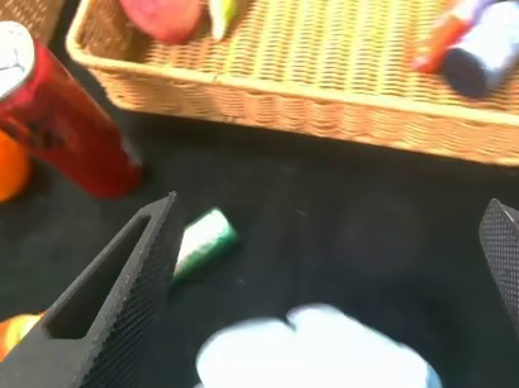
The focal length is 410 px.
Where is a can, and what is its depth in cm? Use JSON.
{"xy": [9, 82], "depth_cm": 22.9}
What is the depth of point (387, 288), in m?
0.324
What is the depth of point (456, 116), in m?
0.288
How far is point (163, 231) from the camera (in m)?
0.111
